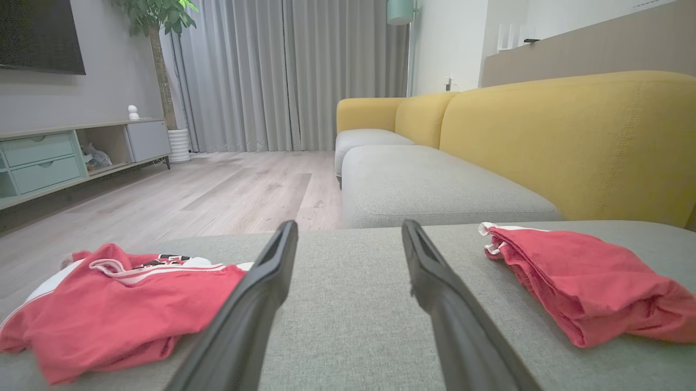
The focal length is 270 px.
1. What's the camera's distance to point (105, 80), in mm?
2213 mm
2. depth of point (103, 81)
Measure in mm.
2193 mm
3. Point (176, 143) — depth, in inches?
111.0 in
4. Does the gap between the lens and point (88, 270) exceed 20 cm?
Yes
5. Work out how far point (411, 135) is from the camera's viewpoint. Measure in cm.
216.0 cm
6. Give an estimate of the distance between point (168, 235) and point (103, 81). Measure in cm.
196.2 cm
